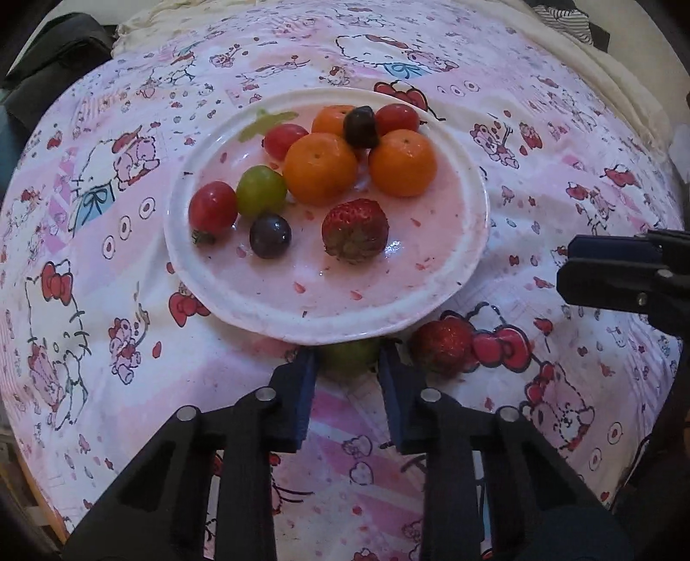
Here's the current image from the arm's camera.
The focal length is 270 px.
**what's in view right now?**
A white plate of assorted small fruit sits on a pink and white cartoon-cat cloth, with black gripper fingers at the bottom of the view holding something green near the plate's edge.

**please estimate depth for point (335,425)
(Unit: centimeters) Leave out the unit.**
11.5

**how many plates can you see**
There is one plate.

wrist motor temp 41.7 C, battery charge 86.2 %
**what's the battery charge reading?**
86.2 %

